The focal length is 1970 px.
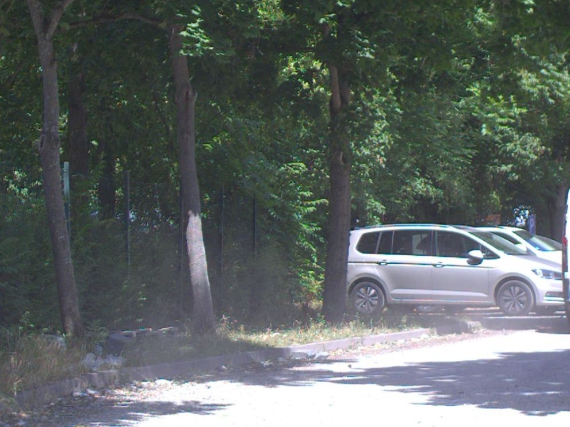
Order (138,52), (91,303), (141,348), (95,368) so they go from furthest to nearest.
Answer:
1. (138,52)
2. (141,348)
3. (91,303)
4. (95,368)

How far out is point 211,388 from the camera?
17.9 metres

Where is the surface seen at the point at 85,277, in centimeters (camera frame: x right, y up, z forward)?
(-193, -62, 1898)

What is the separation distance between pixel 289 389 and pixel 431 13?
10.1 meters

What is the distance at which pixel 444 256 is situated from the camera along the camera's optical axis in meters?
34.9

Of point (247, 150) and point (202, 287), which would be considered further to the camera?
point (247, 150)

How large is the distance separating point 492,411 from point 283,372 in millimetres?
4555

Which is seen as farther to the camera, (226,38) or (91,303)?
(226,38)

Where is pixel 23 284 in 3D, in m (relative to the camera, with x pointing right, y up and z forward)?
(-2.59, -0.70, 19.49)

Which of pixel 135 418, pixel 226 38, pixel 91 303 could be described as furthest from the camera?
pixel 226 38

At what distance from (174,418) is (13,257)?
3.78 m

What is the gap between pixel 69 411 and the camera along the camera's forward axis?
15934 millimetres

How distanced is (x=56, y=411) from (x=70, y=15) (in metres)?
6.19

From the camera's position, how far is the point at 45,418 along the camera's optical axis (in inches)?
602

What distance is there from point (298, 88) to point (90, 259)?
7.41 metres

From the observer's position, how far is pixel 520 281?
34.4 m

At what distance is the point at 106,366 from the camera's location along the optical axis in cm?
1806

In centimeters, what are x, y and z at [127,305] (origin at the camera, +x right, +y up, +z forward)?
(-182, -106, 2277)

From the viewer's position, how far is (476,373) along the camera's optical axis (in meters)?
19.5

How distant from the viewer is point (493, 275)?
113 feet

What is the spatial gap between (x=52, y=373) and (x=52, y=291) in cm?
381

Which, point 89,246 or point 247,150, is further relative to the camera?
point 247,150

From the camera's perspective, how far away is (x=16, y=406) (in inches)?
600
